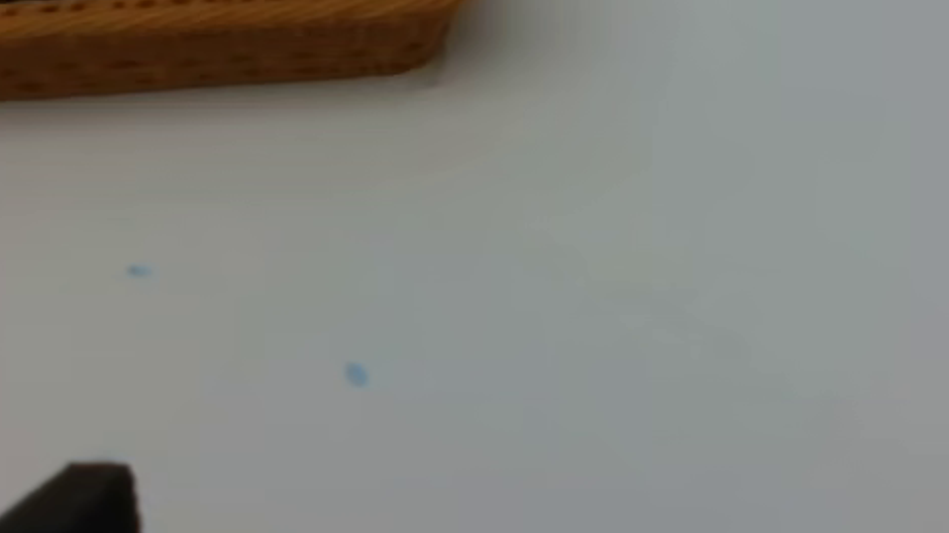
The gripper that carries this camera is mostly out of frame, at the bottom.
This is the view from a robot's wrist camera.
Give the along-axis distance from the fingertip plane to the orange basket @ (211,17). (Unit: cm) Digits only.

37.2

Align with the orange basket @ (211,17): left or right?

left

